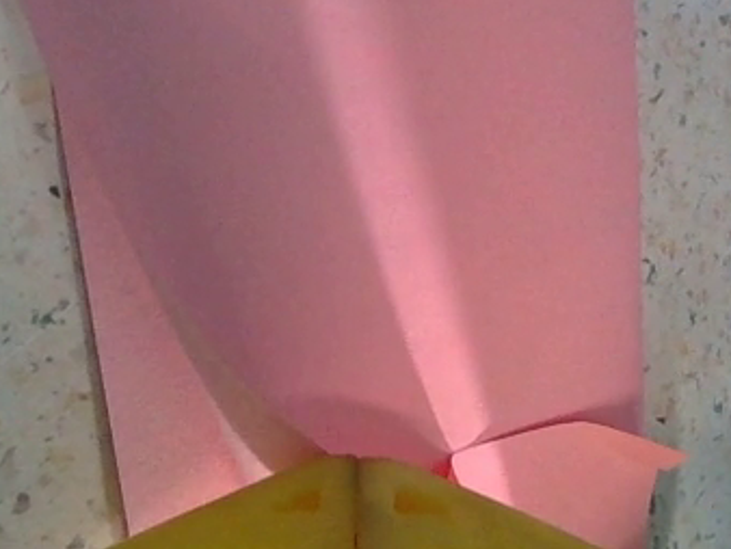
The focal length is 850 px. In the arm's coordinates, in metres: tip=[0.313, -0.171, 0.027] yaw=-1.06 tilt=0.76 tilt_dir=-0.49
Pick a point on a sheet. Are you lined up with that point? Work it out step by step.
Sheet: pixel (325, 94)
Where the gripper would land if it went straight down: (269, 456)
Error right in the image ≈ 0.008 m
Error up in the image ≈ 0.046 m
Image right, in the arm's axes = (cos(yaw), sin(yaw)) = (cos(-1.06), sin(-1.06)) = (0.489, -0.872)
Image up, in the arm's axes = (-sin(yaw), cos(yaw)) = (0.872, 0.489)
Move = error right · image right + error up · image up = 0.008 · (0.489, -0.872) + 0.046 · (0.872, 0.489) = (0.044, 0.016) m
Goal = tip + move = (0.313, -0.171) + (0.044, 0.016) = (0.357, -0.155) m
Length of the move = √(0.044² + 0.016²) = 0.047 m
Lined up (within 0.02 m)? 0.047 ≥ 0.02, so no
